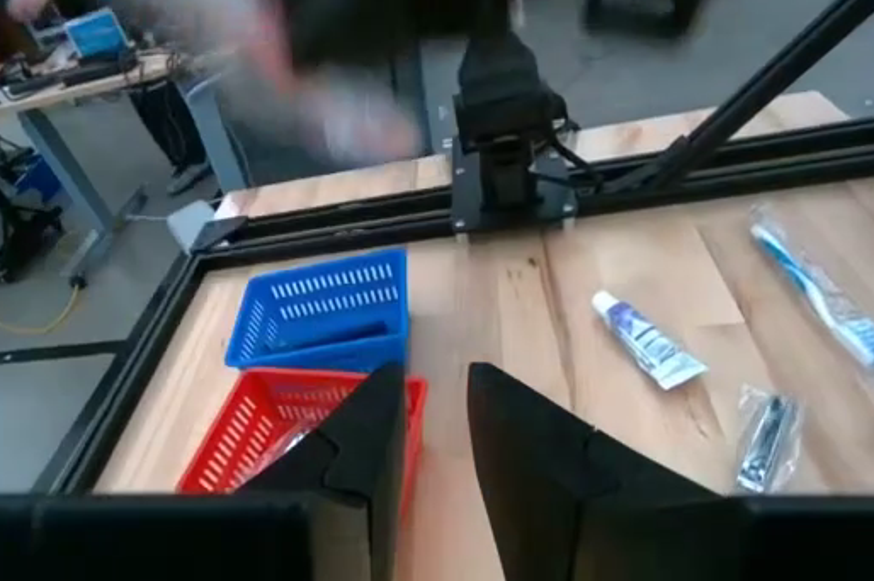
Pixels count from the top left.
how to center the jaws on the red basket seen at 284,400? left or right, up or down, how much
Give it in centimetres.
left: 9 centimetres / down: 17 centimetres
The red basket seen at 284,400: still ahead of the fingertips after they advance 11 centimetres in the direction they face? (Y/N)
Y
